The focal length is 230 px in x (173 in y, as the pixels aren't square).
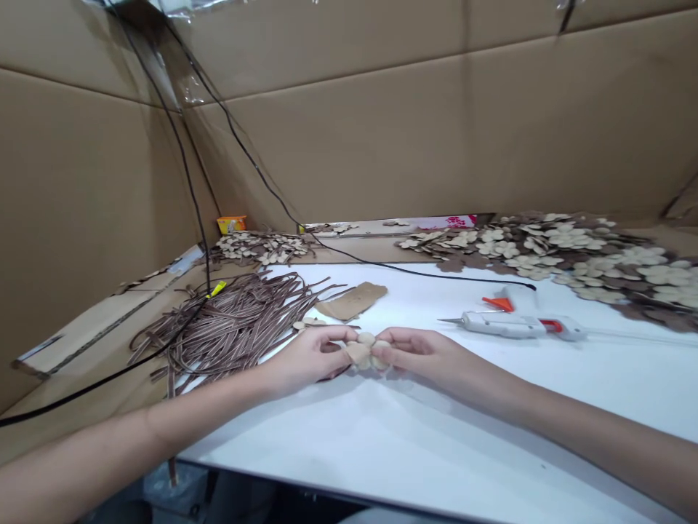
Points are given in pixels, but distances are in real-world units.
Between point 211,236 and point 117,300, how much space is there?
11.40 inches

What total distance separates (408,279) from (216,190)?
0.544 m

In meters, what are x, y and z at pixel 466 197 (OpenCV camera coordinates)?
(0.263, -0.198, 0.608)

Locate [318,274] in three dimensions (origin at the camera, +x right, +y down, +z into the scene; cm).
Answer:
(-6.3, 3.4, 47.0)

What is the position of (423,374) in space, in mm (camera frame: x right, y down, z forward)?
(61, 128, 216)

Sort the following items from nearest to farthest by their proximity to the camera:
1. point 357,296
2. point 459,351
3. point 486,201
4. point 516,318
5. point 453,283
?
point 459,351, point 516,318, point 357,296, point 453,283, point 486,201

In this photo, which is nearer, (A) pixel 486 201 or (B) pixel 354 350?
(B) pixel 354 350

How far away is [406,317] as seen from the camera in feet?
1.165

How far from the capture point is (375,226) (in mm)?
741

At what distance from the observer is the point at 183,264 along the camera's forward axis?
516 millimetres

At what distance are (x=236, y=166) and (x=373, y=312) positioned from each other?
20.66 inches

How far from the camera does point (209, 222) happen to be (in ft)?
1.859

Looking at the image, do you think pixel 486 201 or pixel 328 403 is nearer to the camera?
pixel 328 403

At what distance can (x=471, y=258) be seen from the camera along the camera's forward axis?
19.98 inches

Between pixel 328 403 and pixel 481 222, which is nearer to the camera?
pixel 328 403

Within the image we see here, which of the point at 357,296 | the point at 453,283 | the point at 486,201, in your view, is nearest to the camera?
the point at 357,296

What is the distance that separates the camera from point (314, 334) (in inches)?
9.36

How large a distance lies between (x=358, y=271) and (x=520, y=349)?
0.864 ft

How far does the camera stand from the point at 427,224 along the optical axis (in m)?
0.698

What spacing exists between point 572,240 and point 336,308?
42.8 centimetres

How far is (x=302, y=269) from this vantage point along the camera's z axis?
0.496 m

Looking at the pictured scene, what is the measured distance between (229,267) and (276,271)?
4.64 inches

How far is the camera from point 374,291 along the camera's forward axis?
1.351 ft
